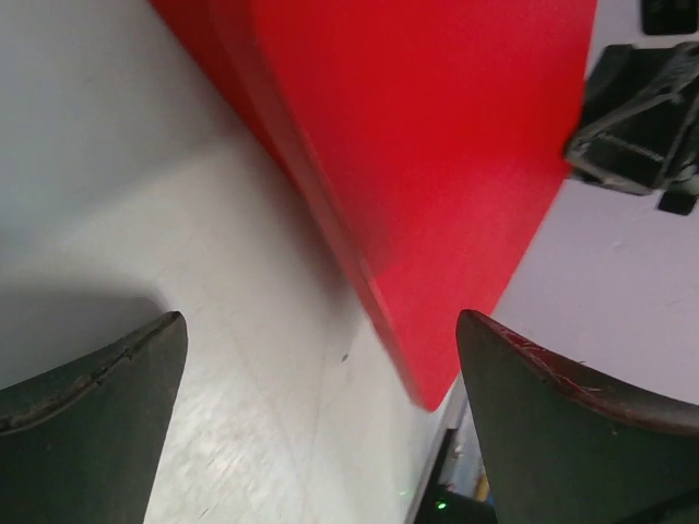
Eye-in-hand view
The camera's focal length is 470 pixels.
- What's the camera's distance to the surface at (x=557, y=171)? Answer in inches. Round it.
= 12
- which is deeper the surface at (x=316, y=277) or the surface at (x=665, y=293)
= surface at (x=665, y=293)
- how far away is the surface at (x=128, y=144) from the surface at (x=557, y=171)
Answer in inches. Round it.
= 11
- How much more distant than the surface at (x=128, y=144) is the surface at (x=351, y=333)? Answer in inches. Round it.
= 6
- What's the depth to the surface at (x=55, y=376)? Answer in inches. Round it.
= 4
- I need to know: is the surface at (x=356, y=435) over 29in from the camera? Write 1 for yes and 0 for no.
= 0
